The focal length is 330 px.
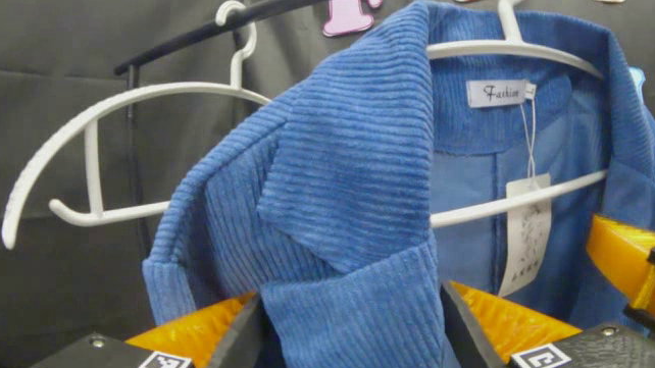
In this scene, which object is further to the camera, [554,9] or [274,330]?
[554,9]

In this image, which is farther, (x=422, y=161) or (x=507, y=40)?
(x=507, y=40)

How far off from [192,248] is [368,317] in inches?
2.89

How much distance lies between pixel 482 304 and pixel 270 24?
3.847 ft

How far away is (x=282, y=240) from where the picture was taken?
0.416 ft

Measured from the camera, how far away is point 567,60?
0.153m

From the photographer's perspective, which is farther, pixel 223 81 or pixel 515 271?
pixel 223 81

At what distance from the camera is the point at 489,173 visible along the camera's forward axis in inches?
6.84

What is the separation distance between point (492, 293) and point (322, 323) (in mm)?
137

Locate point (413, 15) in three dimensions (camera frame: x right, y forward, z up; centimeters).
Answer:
(3.7, 11.8, 8.0)

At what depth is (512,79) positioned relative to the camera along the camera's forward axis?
160mm

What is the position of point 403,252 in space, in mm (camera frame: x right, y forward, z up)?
(24, 103, -26)

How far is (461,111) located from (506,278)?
13.3 centimetres

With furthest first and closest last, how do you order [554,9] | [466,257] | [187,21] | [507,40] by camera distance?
[187,21] → [554,9] → [466,257] → [507,40]

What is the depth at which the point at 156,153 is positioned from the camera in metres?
0.866

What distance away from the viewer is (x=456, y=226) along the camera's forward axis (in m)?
0.179

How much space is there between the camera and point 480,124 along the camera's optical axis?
0.165 metres

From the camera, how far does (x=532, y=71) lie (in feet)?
0.529

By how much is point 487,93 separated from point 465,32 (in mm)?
42

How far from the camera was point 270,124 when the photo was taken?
123mm

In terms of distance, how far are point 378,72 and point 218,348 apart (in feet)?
0.424

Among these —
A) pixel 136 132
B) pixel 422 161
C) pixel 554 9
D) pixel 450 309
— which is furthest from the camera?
pixel 554 9

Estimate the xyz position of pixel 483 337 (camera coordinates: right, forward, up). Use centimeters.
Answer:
(5.1, 9.2, -6.4)
